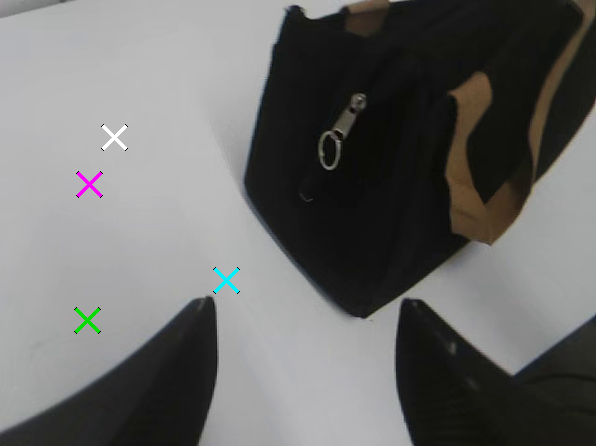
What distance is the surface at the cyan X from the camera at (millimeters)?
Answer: 356
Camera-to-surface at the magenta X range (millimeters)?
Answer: 398
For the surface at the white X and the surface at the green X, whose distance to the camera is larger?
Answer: surface at the white X
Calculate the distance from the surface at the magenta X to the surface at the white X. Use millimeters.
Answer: 53
